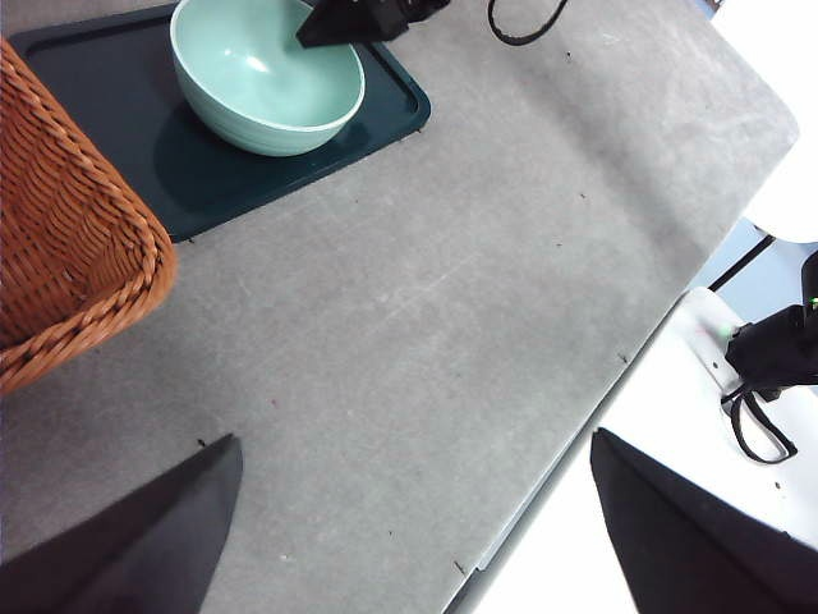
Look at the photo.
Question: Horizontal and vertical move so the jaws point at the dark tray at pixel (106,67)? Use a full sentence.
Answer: Centering the claw on the dark tray means moving it 203 millimeters left and 85 millimeters up.

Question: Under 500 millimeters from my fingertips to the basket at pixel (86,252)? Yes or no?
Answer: Yes.

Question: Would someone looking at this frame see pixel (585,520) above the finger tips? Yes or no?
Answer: No.

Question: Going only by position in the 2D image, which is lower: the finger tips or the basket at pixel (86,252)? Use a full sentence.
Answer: In the 2D image, the finger tips appear lower than the basket at pixel (86,252).

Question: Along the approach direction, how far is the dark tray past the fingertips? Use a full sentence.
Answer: Depth-wise, along the approach, the dark tray lies in front of the fingers by 302 millimeters.

